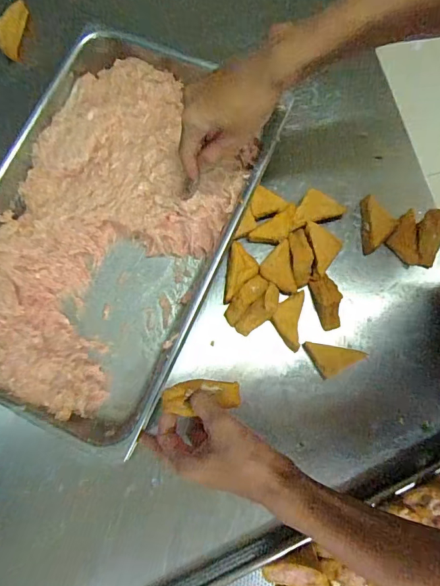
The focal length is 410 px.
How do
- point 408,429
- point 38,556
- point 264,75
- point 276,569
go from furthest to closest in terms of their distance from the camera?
point 38,556
point 408,429
point 276,569
point 264,75

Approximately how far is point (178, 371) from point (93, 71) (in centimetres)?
46.6

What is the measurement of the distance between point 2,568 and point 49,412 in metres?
0.984

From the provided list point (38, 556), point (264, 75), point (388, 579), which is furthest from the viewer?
point (38, 556)

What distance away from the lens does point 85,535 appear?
4.243ft

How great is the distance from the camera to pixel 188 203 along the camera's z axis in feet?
1.801

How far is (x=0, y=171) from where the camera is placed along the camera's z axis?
1.896ft

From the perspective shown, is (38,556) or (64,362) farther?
(38,556)

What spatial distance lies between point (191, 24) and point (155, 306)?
573 mm

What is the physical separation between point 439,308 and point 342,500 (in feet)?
1.129

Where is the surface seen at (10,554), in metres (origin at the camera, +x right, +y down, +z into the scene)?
(-0.602, 0.751, 1.187)

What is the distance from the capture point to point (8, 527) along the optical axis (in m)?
1.220

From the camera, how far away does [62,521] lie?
1295 mm

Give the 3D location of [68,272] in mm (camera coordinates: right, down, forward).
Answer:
(-214, -29, 582)

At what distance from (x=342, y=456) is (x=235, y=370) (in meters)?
0.180

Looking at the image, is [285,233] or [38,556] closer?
[285,233]

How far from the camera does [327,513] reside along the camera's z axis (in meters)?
0.345

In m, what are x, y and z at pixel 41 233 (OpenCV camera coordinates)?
(-0.249, -0.083, 0.576)

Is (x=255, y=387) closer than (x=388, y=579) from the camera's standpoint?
No

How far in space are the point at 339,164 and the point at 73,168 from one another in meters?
0.393

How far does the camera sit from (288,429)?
55.8 cm

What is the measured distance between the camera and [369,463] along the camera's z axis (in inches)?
21.24

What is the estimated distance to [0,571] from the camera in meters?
1.148
